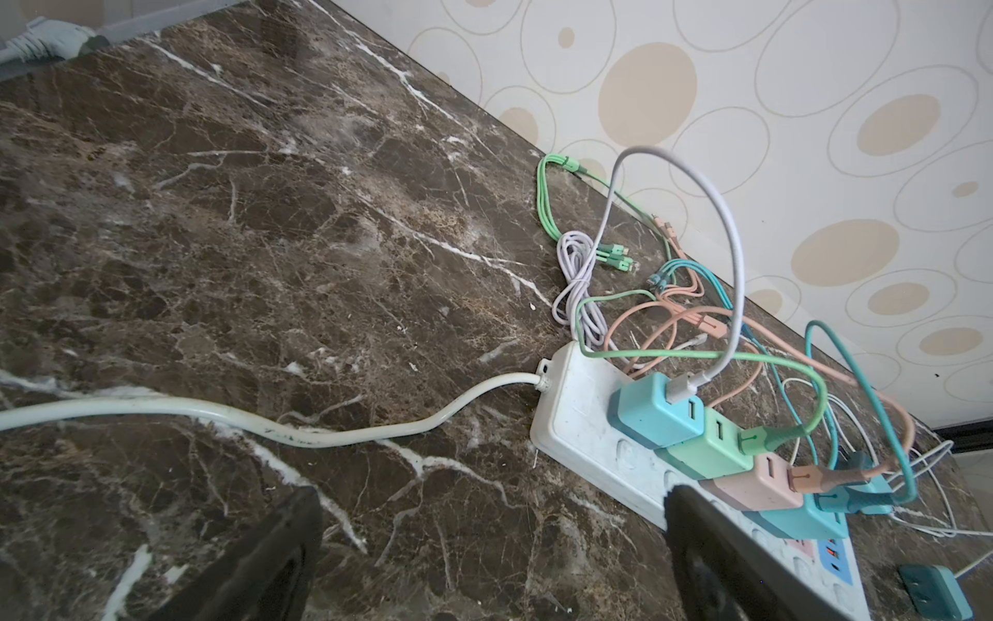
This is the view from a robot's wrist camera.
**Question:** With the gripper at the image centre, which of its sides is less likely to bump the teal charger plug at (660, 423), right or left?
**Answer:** left

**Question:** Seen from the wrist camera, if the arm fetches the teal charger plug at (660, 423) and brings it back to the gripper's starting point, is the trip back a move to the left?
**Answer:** yes

